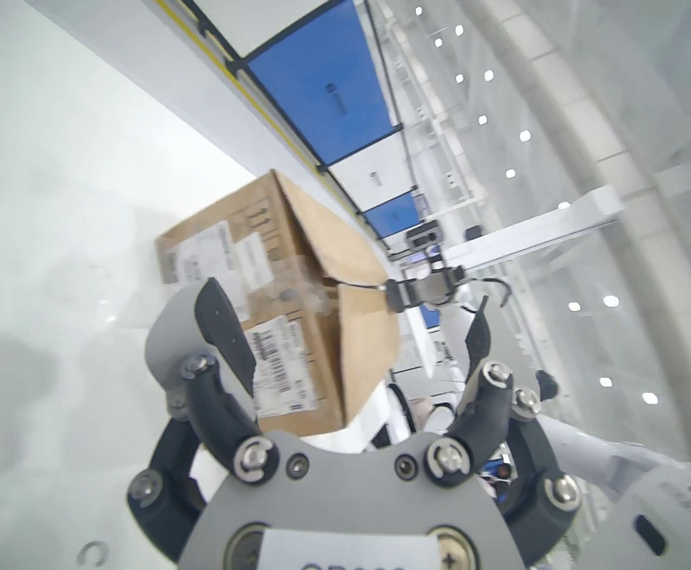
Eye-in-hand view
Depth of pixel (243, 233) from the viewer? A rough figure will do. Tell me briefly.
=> Measured from the camera, pixel (243, 233) is 25cm away.
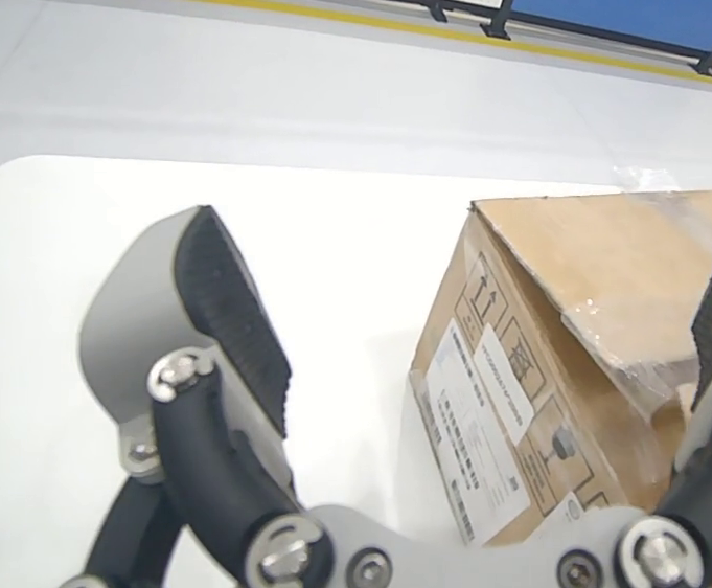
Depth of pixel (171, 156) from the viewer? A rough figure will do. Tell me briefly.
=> Measured from the camera, pixel (171, 156) is 142cm away.
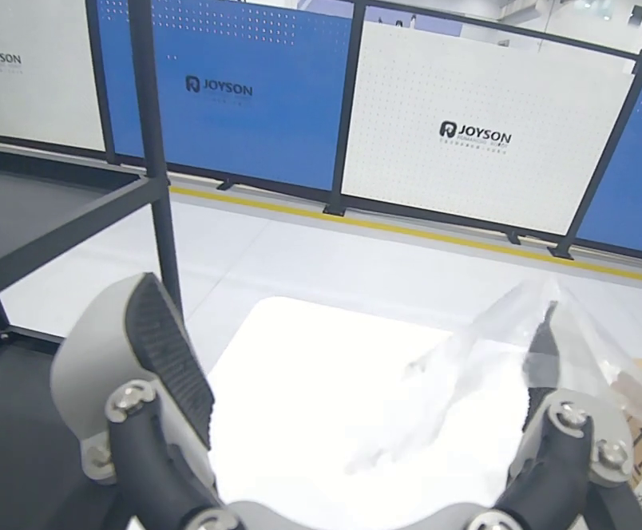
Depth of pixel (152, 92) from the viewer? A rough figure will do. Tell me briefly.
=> Measured from the camera, pixel (152, 92) is 47cm away.
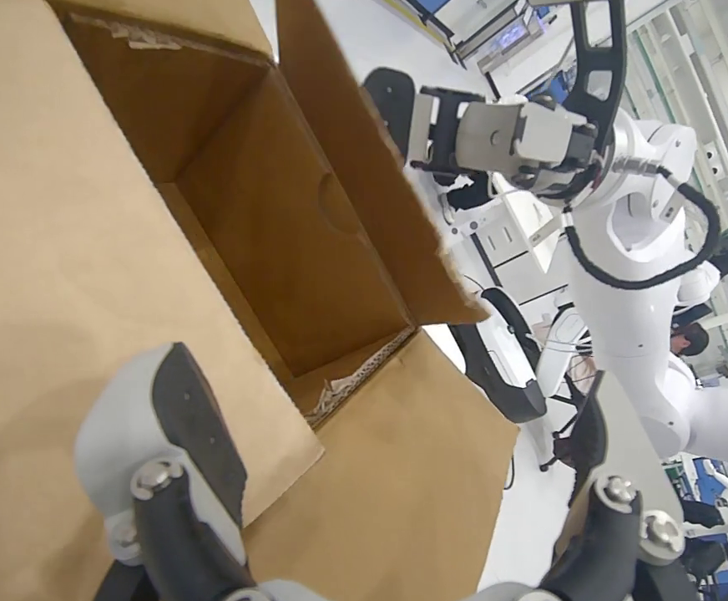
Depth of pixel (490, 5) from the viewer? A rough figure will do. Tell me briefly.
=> Measured from the camera, pixel (490, 5) is 532cm away.
